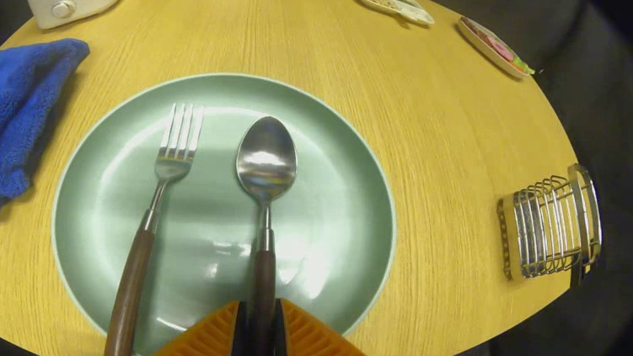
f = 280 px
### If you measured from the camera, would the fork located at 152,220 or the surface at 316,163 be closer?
fork located at 152,220

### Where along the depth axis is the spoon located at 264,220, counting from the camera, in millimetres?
151

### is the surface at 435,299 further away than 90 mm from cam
Yes

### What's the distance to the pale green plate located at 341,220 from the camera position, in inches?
7

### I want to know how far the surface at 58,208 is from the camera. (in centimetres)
10

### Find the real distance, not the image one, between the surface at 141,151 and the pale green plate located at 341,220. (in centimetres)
14

